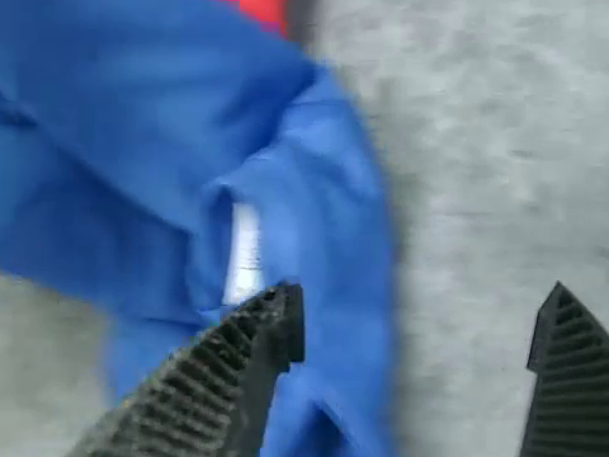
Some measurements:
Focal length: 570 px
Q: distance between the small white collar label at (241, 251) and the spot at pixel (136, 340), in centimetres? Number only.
5.8
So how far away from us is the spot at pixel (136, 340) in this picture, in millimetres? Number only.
235
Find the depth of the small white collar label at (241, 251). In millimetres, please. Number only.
226
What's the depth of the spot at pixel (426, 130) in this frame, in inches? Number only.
9.0
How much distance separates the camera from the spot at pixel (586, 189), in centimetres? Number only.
22.7
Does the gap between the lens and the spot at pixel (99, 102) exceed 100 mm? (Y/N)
Y
